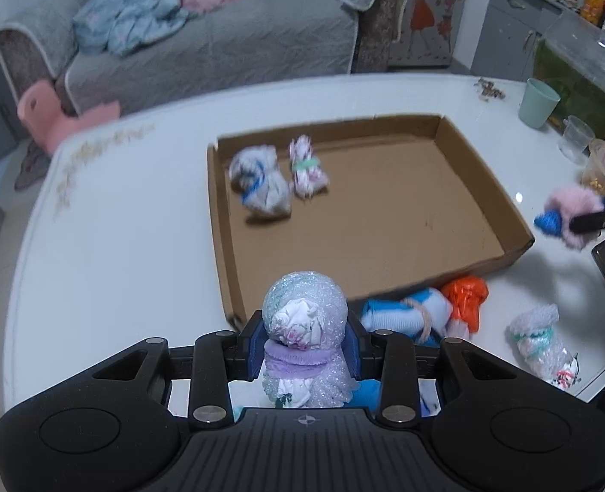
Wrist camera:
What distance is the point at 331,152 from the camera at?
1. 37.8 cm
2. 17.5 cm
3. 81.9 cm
1
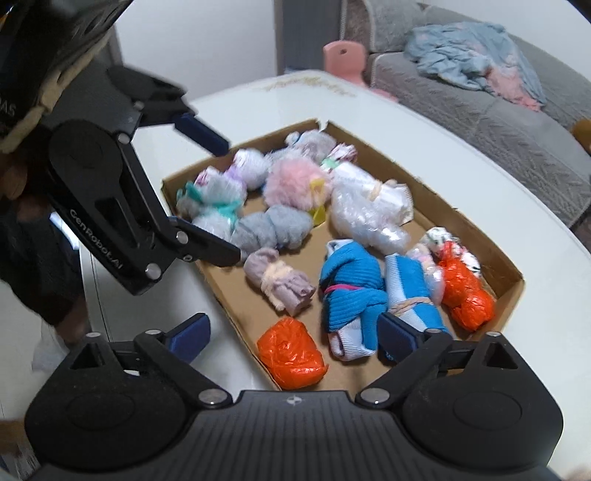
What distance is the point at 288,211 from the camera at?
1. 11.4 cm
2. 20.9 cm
2
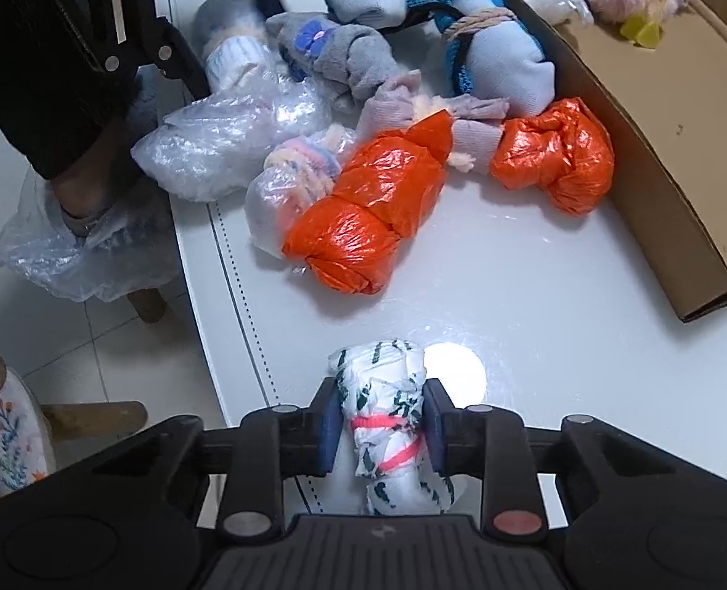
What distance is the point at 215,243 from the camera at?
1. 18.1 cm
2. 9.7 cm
1
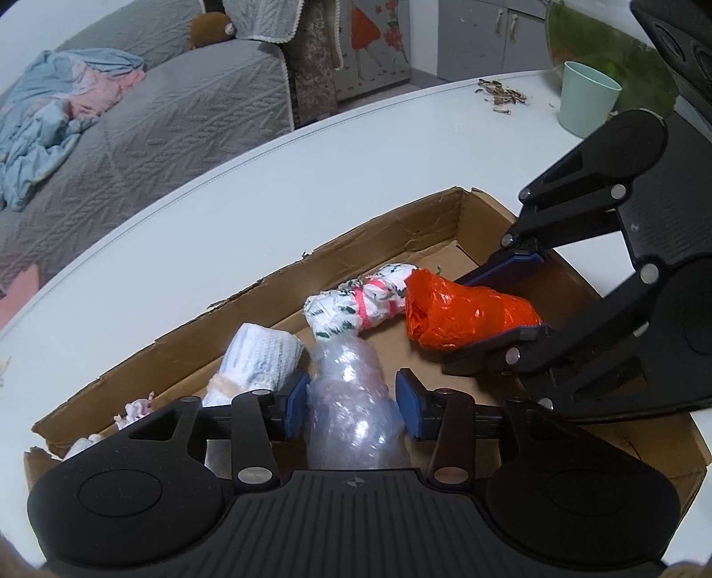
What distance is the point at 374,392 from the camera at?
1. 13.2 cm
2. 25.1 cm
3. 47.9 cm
1
